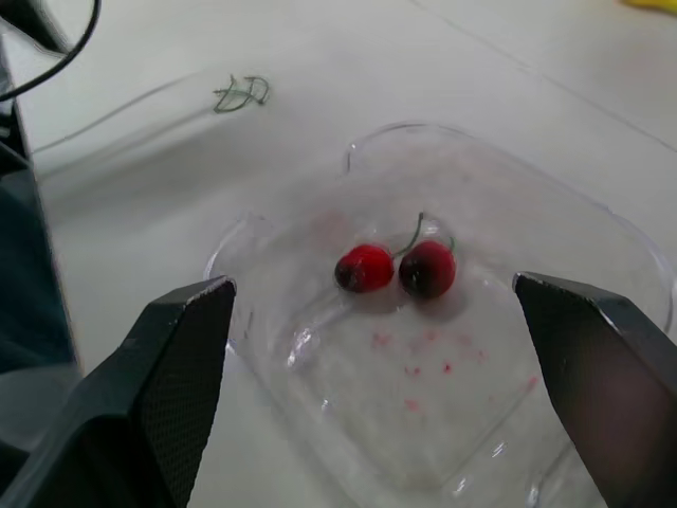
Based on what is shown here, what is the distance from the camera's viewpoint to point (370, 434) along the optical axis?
198 mm

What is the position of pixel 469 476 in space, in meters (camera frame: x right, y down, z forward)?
(0.058, 0.097, 0.183)

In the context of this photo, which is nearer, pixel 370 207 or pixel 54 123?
pixel 370 207

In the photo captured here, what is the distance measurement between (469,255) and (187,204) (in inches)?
7.73

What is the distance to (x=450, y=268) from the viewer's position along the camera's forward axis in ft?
0.724

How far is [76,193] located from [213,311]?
0.303 metres

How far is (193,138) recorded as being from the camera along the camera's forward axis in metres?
0.340

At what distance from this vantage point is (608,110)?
11.84 inches

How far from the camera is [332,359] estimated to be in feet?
0.728

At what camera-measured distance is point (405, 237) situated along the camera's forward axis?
0.253 metres

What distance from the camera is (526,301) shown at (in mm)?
97

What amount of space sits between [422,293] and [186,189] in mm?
191

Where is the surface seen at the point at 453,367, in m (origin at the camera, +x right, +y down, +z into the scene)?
(0.059, 0.057, 0.212)

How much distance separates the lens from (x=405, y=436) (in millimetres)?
197

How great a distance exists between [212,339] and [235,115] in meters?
0.304

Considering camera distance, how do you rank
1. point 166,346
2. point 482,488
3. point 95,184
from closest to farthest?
point 166,346, point 482,488, point 95,184

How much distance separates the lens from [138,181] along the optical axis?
12.58 inches

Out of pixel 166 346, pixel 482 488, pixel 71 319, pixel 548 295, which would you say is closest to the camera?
pixel 166 346

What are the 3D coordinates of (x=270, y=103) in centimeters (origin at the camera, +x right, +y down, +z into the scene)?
(-5.8, -13.0, 35.2)

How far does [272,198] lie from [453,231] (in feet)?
0.409

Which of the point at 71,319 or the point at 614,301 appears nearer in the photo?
the point at 614,301

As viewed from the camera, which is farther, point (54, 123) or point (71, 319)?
point (54, 123)

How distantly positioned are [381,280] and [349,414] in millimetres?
71
